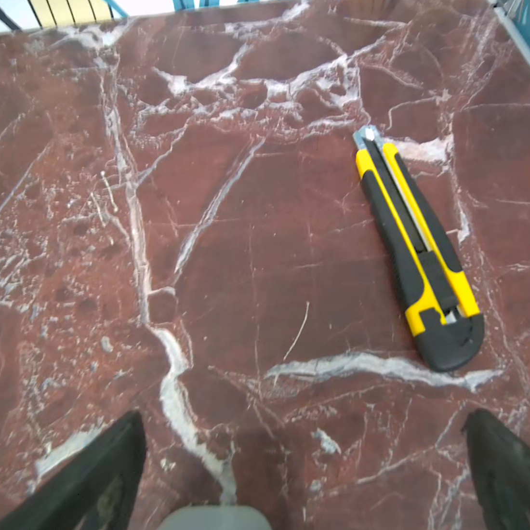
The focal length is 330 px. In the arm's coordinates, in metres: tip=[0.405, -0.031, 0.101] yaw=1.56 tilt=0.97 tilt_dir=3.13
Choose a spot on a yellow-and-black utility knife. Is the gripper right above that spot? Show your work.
Yellow-and-black utility knife: pixel (418, 246)
Spot straight below the gripper: (306, 430)
Error right in the image: about 0.066 m
Error up in the image: about 0.091 m
Image right, in the arm's axes = (cos(yaw), sin(yaw)) = (cos(1.56), sin(1.56)) = (0.011, 1.000)
Image up, in the arm's axes = (-sin(yaw), cos(yaw)) = (-1.000, 0.011)
Move = error right * image right + error up * image up = 0.066 * (0.011, 1.000) + 0.091 * (-1.000, 0.011) = (-0.090, 0.067) m
Goal = tip + move = (0.405, -0.031) + (-0.090, 0.067) = (0.315, 0.036) m
Distance to move = sqrt((-0.090)^2 + 0.067^2) = 0.112 m
Lined up (within 0.02 m)? 0.112 >= 0.02, so no
